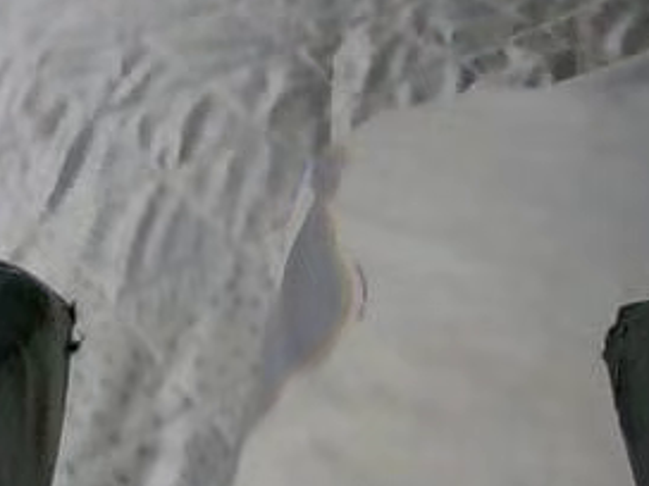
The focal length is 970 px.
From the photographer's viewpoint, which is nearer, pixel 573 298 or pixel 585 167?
pixel 573 298

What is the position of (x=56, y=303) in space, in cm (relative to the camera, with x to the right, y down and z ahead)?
(-2.6, 0.6, 9.5)

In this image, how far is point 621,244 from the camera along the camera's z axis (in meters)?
0.393

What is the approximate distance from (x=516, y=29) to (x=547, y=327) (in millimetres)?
545

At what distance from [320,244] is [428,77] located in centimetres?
37.4

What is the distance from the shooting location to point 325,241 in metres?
0.453

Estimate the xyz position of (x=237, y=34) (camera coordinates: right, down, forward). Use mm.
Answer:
(-76, -179, 847)

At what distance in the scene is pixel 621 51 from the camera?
2.696ft

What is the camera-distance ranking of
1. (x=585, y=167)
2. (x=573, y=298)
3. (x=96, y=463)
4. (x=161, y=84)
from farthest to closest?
(x=161, y=84), (x=96, y=463), (x=585, y=167), (x=573, y=298)

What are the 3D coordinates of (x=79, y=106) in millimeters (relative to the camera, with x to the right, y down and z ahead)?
(-194, -108, 766)

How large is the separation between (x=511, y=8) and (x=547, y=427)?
62.3 cm

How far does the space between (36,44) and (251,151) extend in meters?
0.248

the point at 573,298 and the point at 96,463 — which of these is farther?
the point at 96,463

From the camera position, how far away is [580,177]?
437 mm

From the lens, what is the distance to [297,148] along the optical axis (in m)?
0.727

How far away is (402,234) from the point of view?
419 millimetres

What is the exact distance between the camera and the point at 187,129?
0.744 m

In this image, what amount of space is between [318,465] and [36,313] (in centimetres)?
25.5

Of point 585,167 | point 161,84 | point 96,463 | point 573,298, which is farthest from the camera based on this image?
point 161,84

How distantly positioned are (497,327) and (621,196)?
10.6 centimetres

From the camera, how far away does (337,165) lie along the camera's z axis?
523mm

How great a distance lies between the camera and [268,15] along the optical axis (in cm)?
87.0

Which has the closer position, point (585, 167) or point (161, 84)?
point (585, 167)
